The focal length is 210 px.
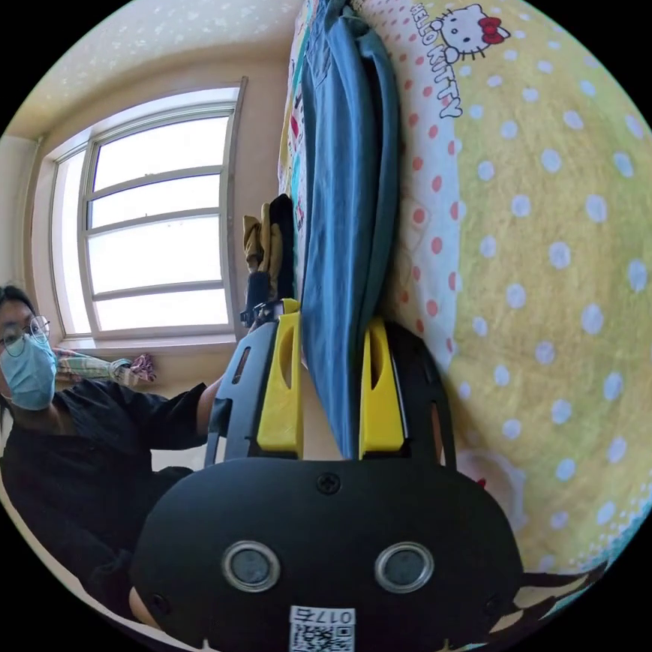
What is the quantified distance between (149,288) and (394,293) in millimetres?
1523

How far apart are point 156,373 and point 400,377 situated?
1.555m

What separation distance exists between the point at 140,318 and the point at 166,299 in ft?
0.854

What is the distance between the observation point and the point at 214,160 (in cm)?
89.3

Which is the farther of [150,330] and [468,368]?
[150,330]

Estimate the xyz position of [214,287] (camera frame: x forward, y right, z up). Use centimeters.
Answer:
(118.5, -70.2, 23.4)

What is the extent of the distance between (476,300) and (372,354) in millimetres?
51

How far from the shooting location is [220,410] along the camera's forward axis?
6.8 cm

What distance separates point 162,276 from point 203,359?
1.965 ft

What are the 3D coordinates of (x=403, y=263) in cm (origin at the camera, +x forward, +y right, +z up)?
(9.7, 3.9, 3.1)

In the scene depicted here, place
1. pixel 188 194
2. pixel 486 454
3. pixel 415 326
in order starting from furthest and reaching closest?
pixel 188 194 > pixel 415 326 > pixel 486 454

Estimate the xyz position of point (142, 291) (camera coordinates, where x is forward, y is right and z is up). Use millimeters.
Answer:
(1038, -1203, 212)

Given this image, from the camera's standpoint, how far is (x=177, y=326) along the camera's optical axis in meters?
1.174

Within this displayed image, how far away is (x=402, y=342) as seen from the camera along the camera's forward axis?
93 mm

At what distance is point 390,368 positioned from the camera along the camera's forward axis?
0.082m

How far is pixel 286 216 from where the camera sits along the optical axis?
0.469 meters

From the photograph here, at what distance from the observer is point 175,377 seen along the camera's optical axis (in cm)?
114.7

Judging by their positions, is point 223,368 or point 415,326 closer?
point 415,326

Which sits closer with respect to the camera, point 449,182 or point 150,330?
point 449,182

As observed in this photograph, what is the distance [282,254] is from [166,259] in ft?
3.533

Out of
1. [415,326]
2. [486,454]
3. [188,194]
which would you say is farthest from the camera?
[188,194]

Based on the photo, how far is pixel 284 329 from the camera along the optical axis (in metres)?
0.102

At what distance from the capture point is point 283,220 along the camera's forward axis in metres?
0.469
